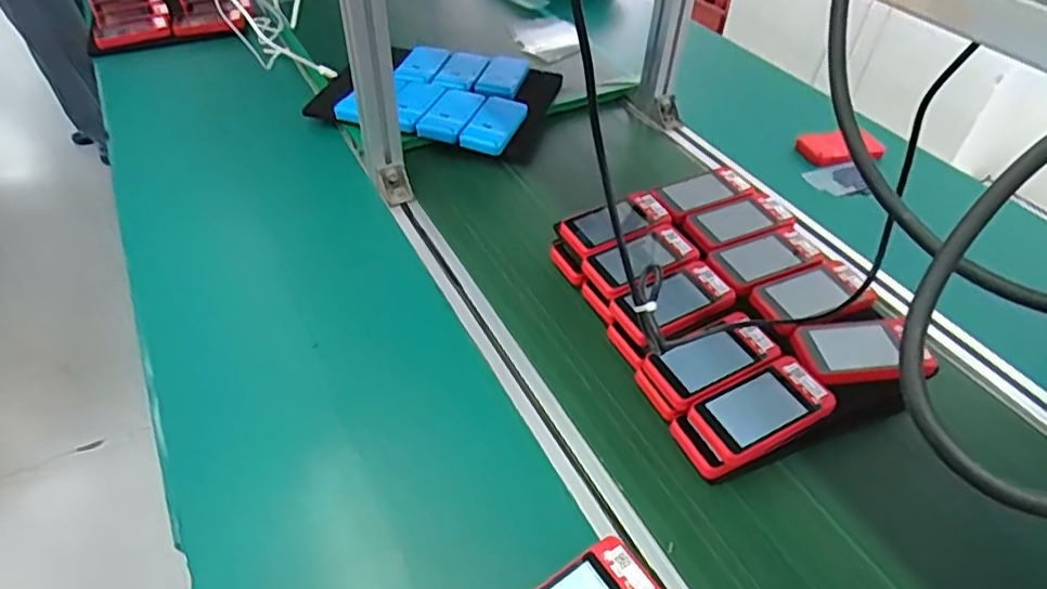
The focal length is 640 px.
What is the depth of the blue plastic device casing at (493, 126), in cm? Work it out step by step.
Endpoints: (511, 99), (477, 152)
True size: about 9.1 cm
Size in pixels = sqrt((511 - 477)^2 + (152 - 99)^2) = 63 px
Depth = focal length * true size / size in pixels = 640 * 9.1 / 63 = 92.4 cm
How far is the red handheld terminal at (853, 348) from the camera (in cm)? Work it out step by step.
Endpoints: (798, 358), (926, 347)
True size: about 12.3 cm
Size in pixels = sqrt((926 - 798)^2 + (358 - 347)^2) = 128 px
Depth = focal length * true size / size in pixels = 640 * 12.3 / 128 = 61.5 cm
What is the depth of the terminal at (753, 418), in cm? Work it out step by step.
Endpoints: (684, 455), (818, 381)
True size: about 13.6 cm
Size in pixels = sqrt((818 - 684)^2 + (455 - 381)^2) = 153 px
Depth = focal length * true size / size in pixels = 640 * 13.6 / 153 = 56.9 cm
